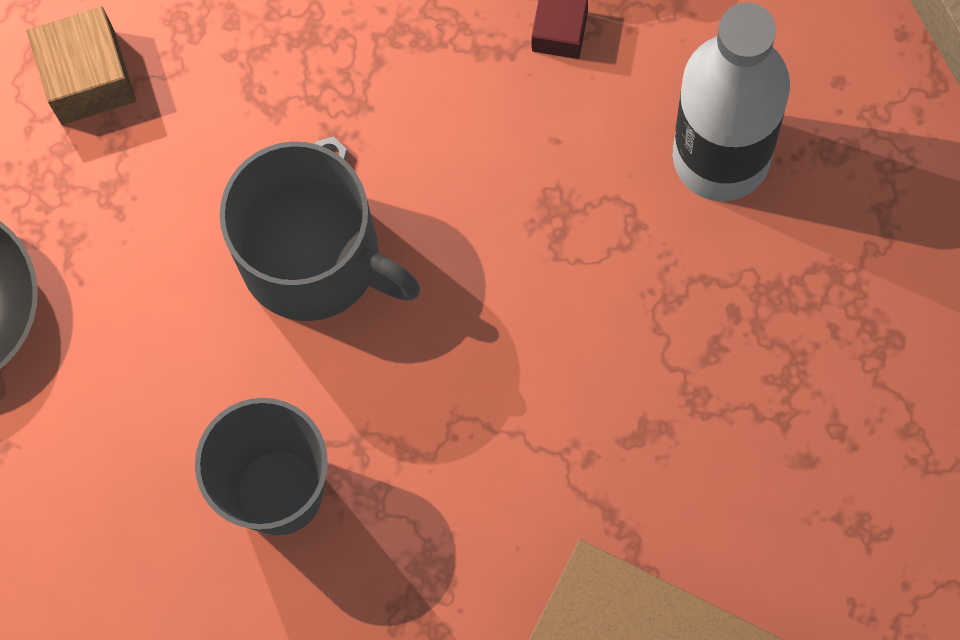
Less than 60 centimeters from the camera: is that where the bottle located at (731,107) is? Yes or no? no
What is the Euclidean distance between the block located at (559,27) and the bottle located at (731,107), in cm? Digits only. 19
Less than 80 centimeters between the lens and the cube located at (81,65)? Yes or no? no
